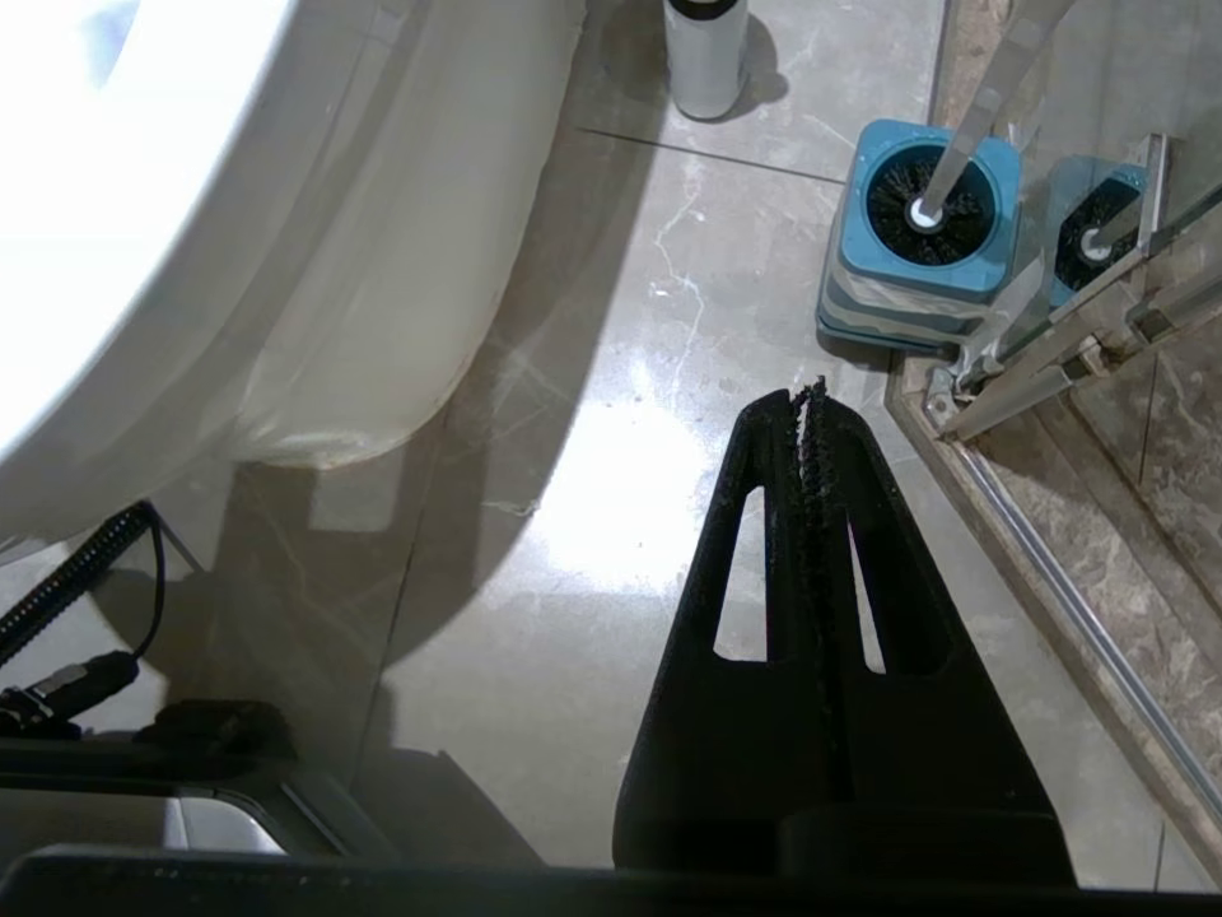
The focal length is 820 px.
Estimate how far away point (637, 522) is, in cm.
57.8
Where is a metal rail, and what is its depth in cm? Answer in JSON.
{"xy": [1170, 293], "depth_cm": 28.3}
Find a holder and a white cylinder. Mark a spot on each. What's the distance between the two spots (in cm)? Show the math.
Holder: at (915, 274), depth ≈ 45.2 cm
White cylinder: at (703, 50), depth ≈ 52.4 cm
Difference across the image ≈ 19.8 cm
Depth difference = 52.4 - 45.2 = 7.2 cm
Distance = √(difference across the image² + depth difference²) = √(19.8² + 7.2²) = 21.1 cm
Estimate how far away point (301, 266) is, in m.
0.303
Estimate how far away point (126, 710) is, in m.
0.552
